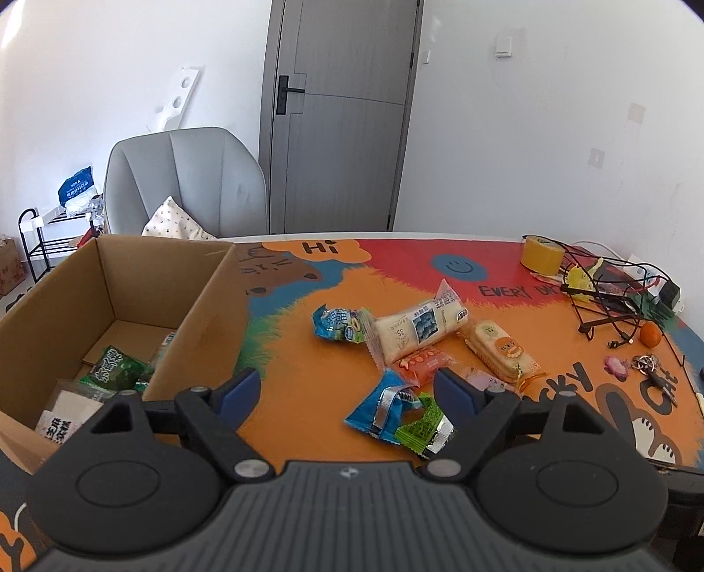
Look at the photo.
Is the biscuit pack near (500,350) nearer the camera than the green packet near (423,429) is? no
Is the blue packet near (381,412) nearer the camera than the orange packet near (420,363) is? yes
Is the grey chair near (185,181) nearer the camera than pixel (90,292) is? no
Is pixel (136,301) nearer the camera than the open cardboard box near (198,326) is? no
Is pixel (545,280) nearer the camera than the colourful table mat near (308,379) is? no
